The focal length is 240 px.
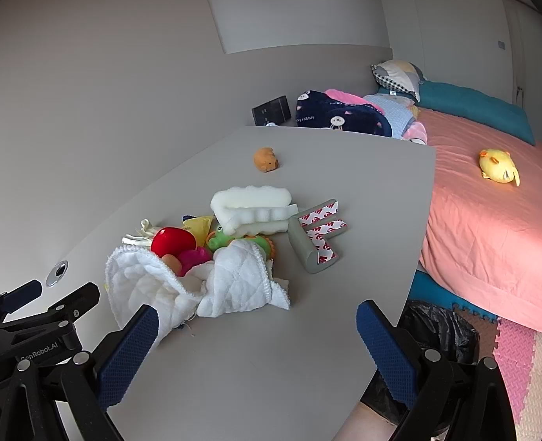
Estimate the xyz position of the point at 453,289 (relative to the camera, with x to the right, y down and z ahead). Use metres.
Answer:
(0.770, 0.267, 0.765)

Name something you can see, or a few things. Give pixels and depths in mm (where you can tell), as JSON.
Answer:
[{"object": "pink cover", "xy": [491, 228]}, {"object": "cloth", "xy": [229, 283], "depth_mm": 170}, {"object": "small orange toy", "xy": [266, 159], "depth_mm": 381}, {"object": "black bag", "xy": [441, 334], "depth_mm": 583}]

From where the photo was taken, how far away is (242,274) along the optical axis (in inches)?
6.77

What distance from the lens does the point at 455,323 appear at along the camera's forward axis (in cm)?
55.6

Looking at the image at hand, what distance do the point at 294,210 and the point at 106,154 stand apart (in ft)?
1.250

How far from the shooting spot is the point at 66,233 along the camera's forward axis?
335 millimetres

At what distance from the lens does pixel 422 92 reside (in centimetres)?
138.5

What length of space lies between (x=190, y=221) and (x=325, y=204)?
164 mm

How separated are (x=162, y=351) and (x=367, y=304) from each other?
182 millimetres

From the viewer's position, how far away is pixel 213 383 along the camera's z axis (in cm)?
15.1

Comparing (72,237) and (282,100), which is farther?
(282,100)

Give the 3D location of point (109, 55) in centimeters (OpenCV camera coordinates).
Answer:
(-30.1, -32.9, 30.3)

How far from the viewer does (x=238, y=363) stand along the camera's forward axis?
6.41 inches

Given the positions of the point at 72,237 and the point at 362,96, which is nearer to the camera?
the point at 72,237

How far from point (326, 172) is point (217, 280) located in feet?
0.831

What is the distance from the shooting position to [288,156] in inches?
16.78

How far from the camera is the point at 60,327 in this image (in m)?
0.084

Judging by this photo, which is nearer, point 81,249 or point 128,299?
point 128,299
